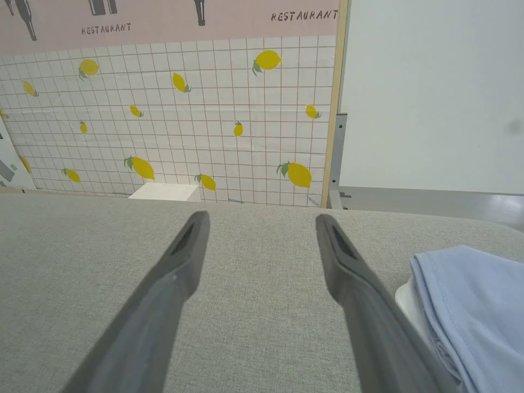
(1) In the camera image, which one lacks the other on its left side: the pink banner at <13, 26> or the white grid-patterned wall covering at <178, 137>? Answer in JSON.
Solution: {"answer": "the pink banner"}
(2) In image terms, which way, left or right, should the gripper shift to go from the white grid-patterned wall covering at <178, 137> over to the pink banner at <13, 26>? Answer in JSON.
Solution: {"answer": "left"}
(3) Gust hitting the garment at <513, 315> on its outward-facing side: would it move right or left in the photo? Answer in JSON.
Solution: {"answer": "left"}
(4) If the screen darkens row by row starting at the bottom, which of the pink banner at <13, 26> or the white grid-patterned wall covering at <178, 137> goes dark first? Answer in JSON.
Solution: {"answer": "the white grid-patterned wall covering"}
